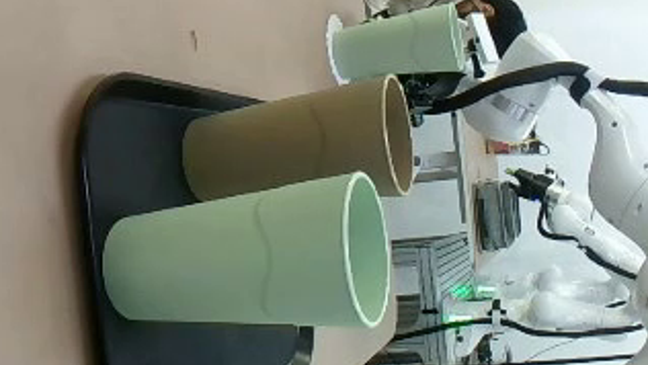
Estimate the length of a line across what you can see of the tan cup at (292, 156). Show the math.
Real span ≈ 16.8 cm
Opposite edges: (188, 177), (409, 133)
Span in pixels = √((409 - 188)² + (177 - 133)²) = 225 px
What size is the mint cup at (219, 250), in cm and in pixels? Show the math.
Real span ≈ 17.3 cm
Opposite edges: (103, 250), (388, 250)
Span in pixels = 388 - 103 = 285 px
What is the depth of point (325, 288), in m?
0.383
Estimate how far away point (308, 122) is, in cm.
49.7
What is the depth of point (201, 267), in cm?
40.9
